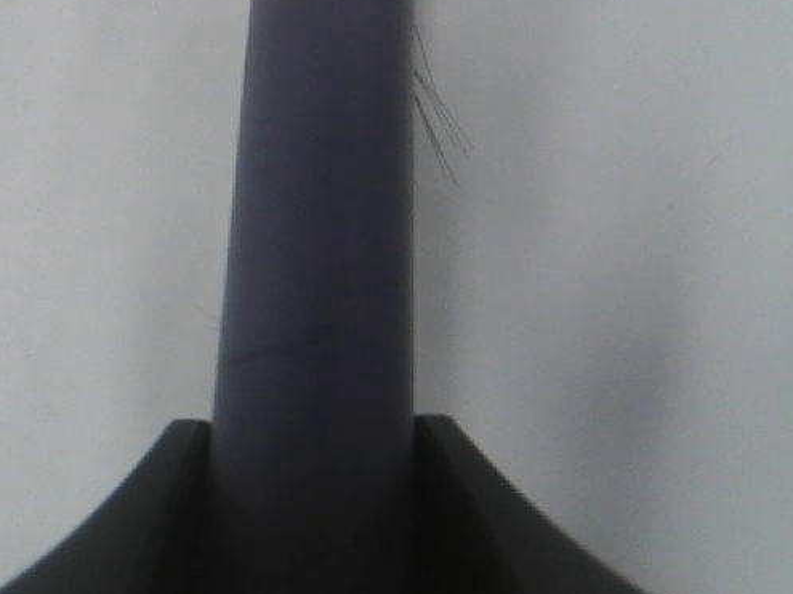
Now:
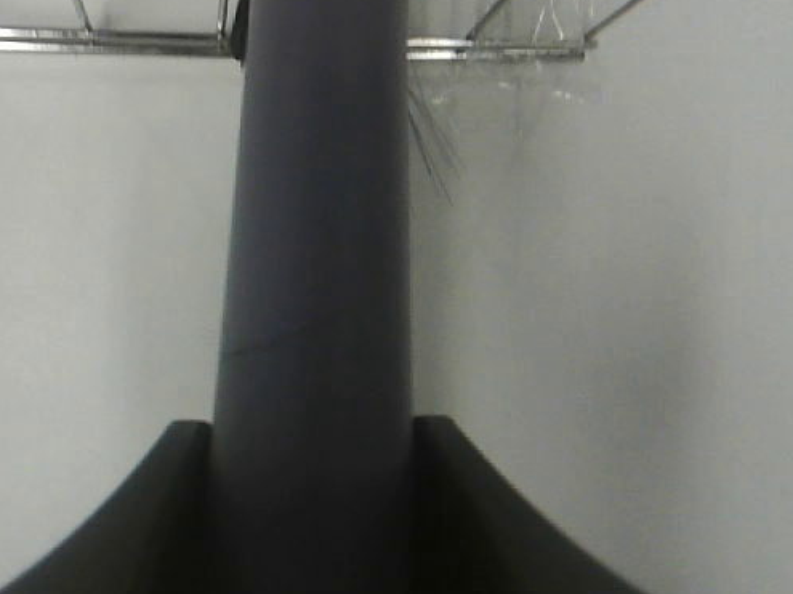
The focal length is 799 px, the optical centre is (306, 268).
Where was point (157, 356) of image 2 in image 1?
out of view
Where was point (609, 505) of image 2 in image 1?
[496, 189]
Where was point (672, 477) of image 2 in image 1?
[559, 171]
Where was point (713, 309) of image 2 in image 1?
[614, 13]
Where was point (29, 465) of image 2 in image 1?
out of view
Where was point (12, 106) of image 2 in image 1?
out of view
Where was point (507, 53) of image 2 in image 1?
out of view
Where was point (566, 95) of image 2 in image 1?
out of view
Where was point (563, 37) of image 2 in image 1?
out of view
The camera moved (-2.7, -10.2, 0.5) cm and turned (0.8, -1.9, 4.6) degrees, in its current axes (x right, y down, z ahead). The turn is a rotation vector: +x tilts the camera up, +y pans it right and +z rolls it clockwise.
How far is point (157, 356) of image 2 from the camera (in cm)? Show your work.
In image 1: out of view, so can't triangulate
Depth ≈ 23.6 cm
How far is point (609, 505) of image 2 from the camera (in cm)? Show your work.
In image 1: (496, 189)
Lens distortion: small
Without the rotation = (496, 189) rotated by (-0.8, 1.9, -4.6) degrees = (517, 183)
Shift in y = 183 - 505 = -322 px
Pixels from centre = 183 - 268 = -85 px
Depth = (focal length * move down - pixels from centre * move ahead) / shift = (799 * (-10.2) - (-85) * 0.5) / (-322) = (-8149.8 - (-42.5)) / (-322) = -8107.3 / (-322) = 25.2 cm
